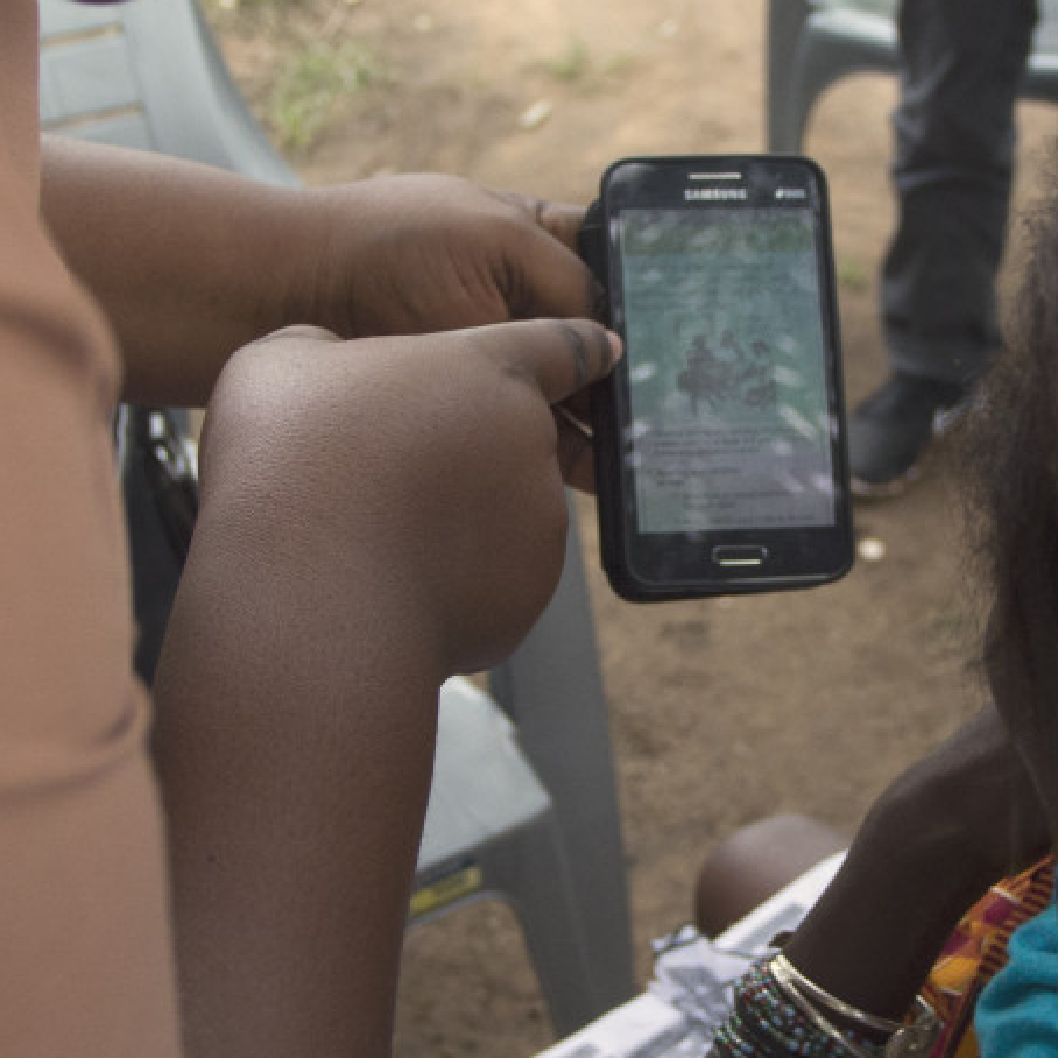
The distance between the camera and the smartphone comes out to 1.031 m.
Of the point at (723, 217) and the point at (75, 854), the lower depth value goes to the point at (75, 854).
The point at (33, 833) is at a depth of 0.595 m.
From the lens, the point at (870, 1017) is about 0.947 m away.
